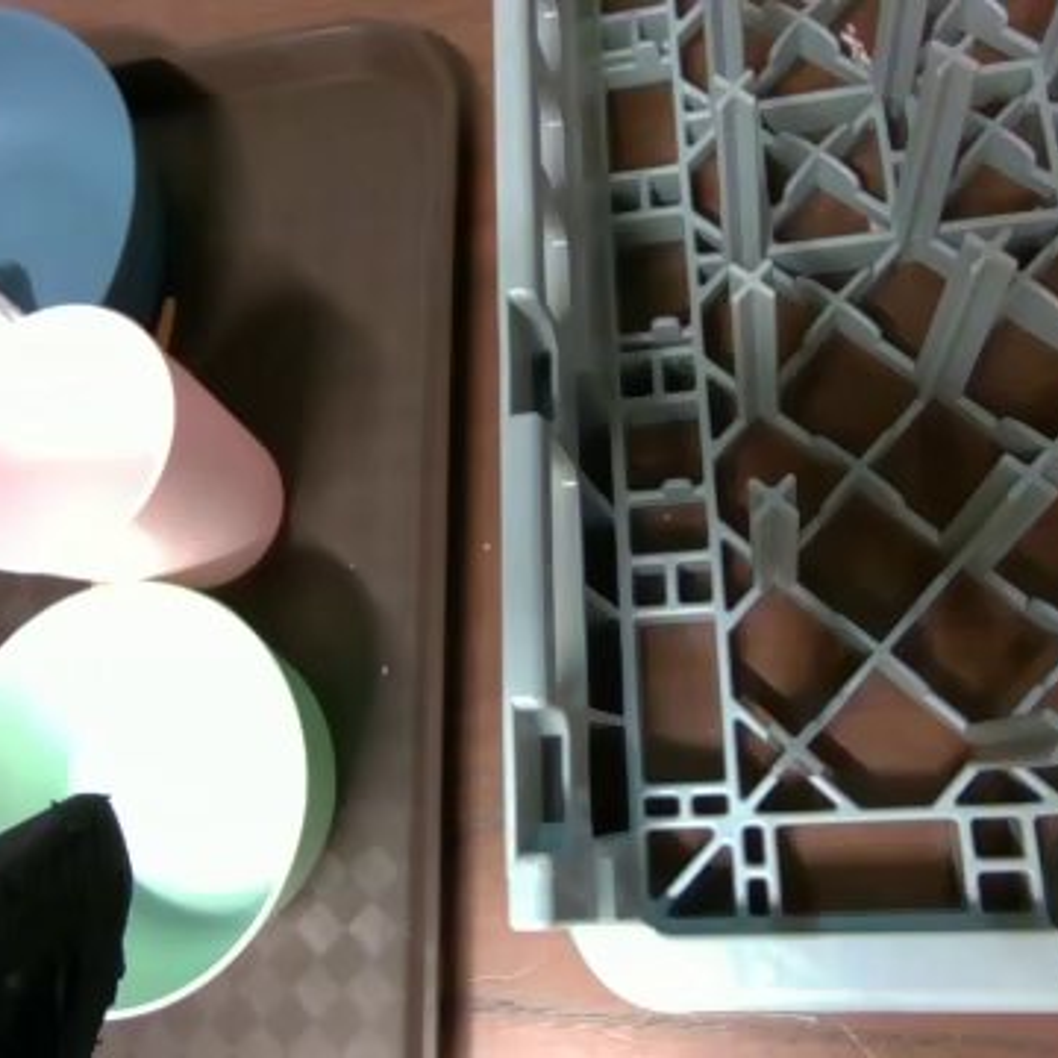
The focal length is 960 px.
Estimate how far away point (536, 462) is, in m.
0.214
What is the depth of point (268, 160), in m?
0.373
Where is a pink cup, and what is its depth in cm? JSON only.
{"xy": [104, 480], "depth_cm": 29.4}
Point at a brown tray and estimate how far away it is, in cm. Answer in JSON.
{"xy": [295, 127], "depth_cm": 37.4}
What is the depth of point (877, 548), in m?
0.286
